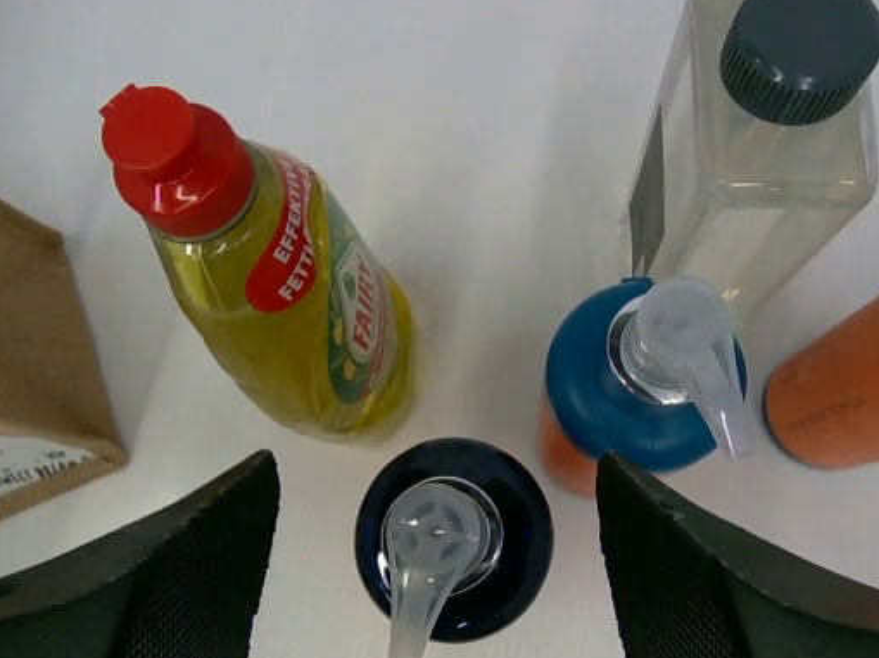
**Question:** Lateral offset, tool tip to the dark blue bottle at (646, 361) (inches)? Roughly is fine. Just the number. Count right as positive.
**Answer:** 2

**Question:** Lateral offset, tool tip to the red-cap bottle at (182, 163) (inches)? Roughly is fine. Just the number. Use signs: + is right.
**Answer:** -2

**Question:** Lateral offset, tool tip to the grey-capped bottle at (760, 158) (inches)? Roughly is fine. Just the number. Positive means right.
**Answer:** 3

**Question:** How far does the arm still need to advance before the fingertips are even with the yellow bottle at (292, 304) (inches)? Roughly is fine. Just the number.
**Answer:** 2

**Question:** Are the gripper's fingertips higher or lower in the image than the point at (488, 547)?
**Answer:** Higher.

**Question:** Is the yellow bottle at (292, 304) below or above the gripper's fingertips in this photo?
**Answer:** Above.

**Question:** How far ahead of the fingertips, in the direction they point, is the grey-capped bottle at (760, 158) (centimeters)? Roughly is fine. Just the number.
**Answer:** 7

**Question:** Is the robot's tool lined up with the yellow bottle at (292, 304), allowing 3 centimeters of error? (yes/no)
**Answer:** No.

